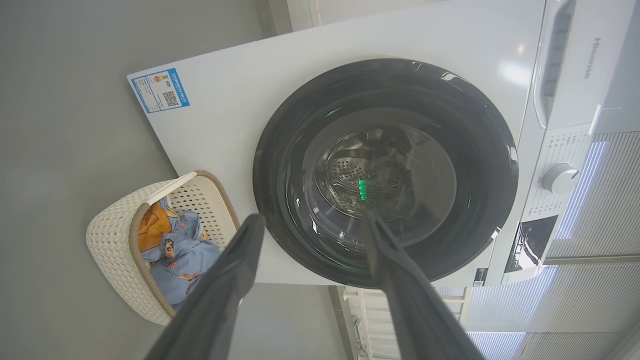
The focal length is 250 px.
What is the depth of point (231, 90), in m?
0.42
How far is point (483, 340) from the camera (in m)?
1.76
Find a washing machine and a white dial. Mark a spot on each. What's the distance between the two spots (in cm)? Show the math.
Washing machine: at (412, 113), depth ≈ 37.8 cm
White dial: at (561, 178), depth ≈ 39.2 cm
Gap across the image ≈ 27.2 cm
Depth gap = 39.2 − 37.8 = 1.4 cm
Straight-line distance = √(gap across the image² + depth gap²) = √(27.2² + 1.4²) = 27.2 cm
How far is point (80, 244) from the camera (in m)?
0.38
